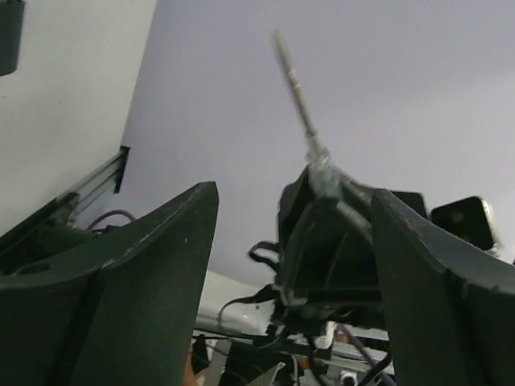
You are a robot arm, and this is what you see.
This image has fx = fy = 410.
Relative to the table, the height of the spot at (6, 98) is 0.0 inches.
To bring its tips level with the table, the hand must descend 8.4 inches.
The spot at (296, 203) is 9.0 inches above the table.
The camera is 7.4 inches above the table.
